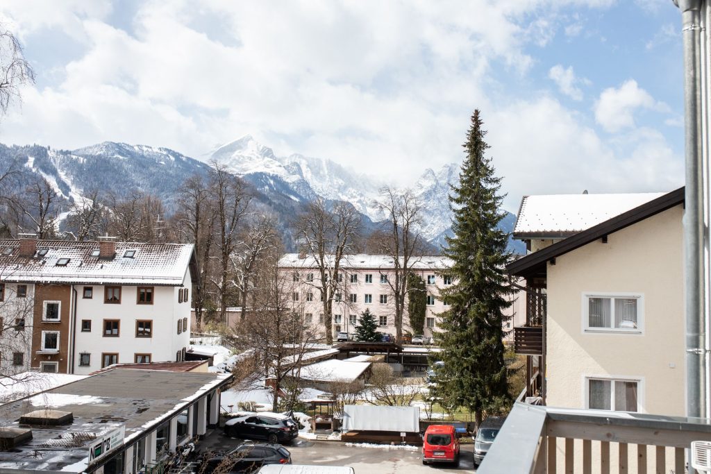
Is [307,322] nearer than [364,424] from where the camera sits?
No

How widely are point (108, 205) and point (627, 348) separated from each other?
75.9 meters

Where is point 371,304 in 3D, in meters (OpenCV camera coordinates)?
(1.85, 7.63, 68.81)

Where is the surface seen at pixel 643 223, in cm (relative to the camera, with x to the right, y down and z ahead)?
(675, -31, 1425)

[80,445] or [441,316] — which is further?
[441,316]

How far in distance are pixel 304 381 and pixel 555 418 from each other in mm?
36235

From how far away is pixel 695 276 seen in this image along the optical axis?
603 cm

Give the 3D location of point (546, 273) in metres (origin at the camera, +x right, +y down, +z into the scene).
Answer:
(4.85, 0.92, 15.39)

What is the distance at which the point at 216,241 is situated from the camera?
59250mm

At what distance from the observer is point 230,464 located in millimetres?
19484

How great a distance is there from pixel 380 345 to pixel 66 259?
83.5 ft

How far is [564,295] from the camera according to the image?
14.7 meters

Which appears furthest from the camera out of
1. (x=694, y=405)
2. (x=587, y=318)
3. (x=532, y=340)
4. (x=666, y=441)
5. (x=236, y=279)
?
(x=236, y=279)

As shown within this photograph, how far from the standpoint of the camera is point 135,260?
1598 inches

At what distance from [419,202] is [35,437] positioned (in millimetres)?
49281

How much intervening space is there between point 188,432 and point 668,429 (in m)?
26.6

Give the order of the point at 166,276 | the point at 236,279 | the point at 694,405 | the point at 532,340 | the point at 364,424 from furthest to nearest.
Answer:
the point at 236,279 > the point at 166,276 > the point at 364,424 > the point at 532,340 > the point at 694,405

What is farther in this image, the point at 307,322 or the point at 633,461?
the point at 307,322

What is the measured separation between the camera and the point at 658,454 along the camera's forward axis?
11.4 ft

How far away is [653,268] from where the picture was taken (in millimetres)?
14180

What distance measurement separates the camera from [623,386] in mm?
14312

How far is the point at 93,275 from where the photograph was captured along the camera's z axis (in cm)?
3928

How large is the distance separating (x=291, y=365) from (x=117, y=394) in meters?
11.7
